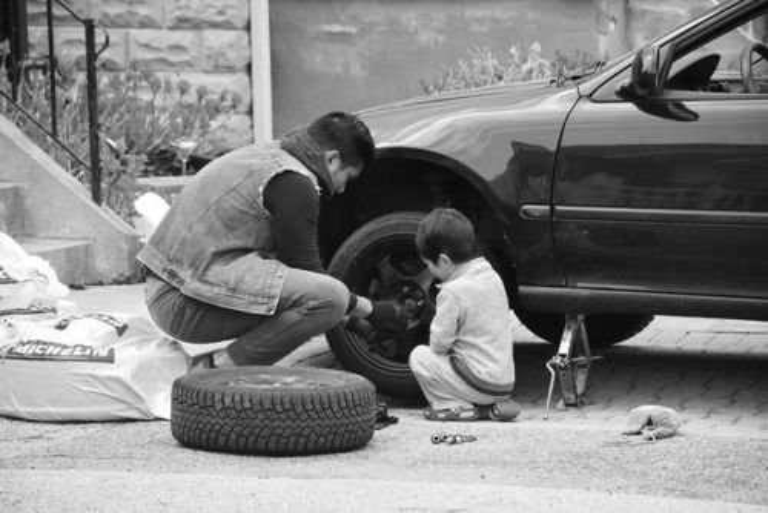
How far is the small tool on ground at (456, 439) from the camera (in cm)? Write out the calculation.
Edge pixels: (430, 439), (477, 439)
True span: about 16.5 cm
Span in the image = 477 - 430 = 47 px
Focal length: about 3130 px
Distance from the camera = focal length * true span / span in the image = 3130 * 16.5 / 47 = 1098.8 cm
